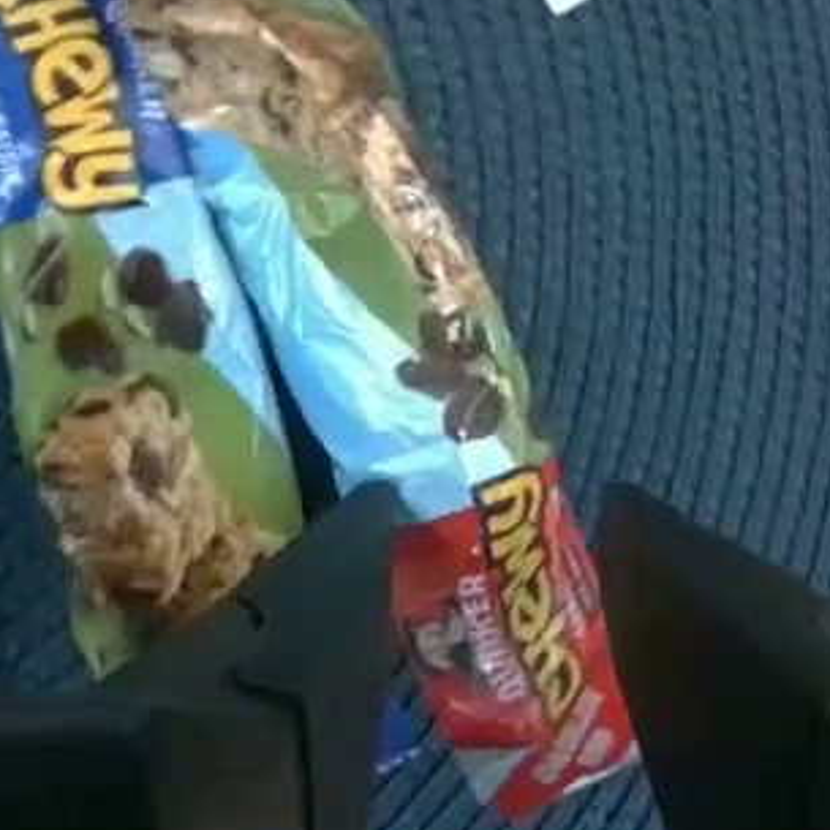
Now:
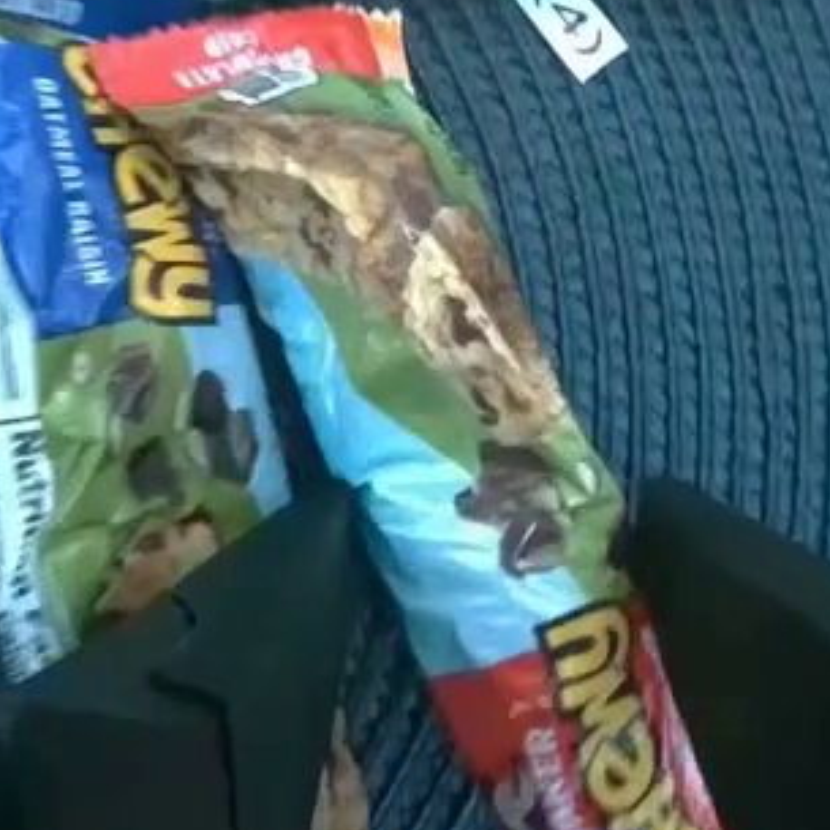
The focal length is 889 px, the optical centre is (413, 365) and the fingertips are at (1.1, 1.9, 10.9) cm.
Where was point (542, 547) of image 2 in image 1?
[479, 415]
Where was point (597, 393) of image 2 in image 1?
[539, 288]
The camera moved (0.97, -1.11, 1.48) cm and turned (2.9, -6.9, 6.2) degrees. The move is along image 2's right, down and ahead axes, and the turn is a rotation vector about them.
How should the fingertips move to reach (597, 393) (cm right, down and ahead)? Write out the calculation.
Same point in image 1: (539, 288)
Lens distortion: small
Without the rotation = (539, 288) rotated by (-2.9, 6.9, -6.2) degrees = (643, 313)
Disparity in y = 313 - 393 = -80 px
Pixels from centre = 313 - 365 = -52 px
Depth = (focal length * move down - pixels from centre * move ahead) / disparity = (889 * (-1.11) - (-52) * 1.48) / (-80) = (-986.79 - (-76.96)) / (-80) = -909.83 / (-80) = 11.4 cm
Right of the camera = (x - centre x) * depth / focal length = (597 - 413) * 11.4 / 889 = 2.4 cm
Down from the camera = (y - centre y) * depth / focal length = (393 - 365) * 11.4 / 889 = 0.4 cm
From the fingertips = (right, down, depth) - fingertips = (2.4, 0.4, 11.4) - (1.1, 1.9, 10.9) = (1.3, -1.5, 0.5) cm
If I closed now, would that point be between the fingertips? maybe
